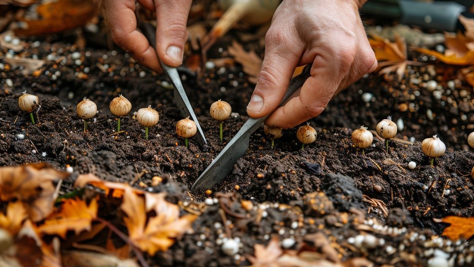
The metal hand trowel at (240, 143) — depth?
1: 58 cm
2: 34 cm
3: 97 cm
1
